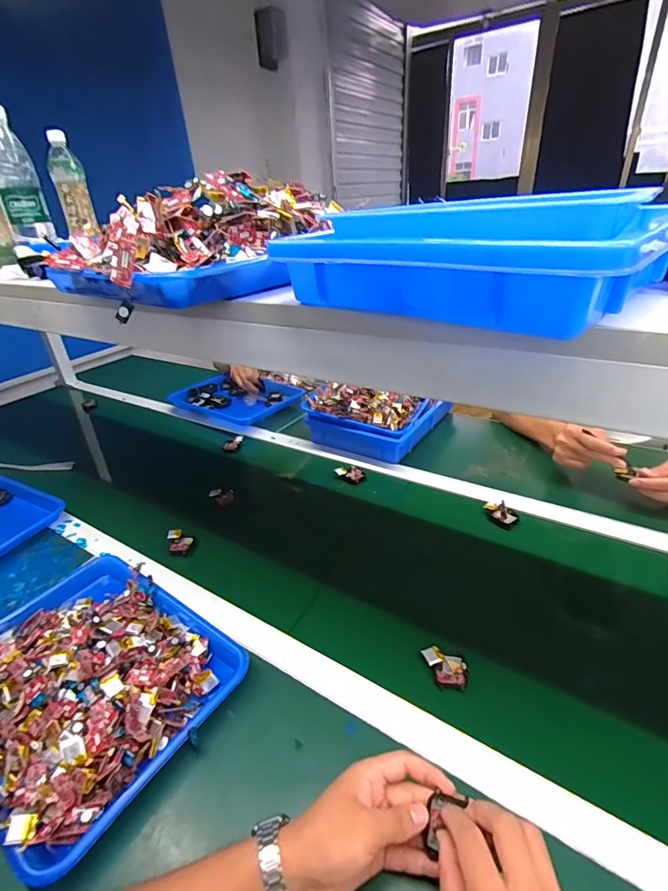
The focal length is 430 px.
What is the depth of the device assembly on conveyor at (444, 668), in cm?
50.1
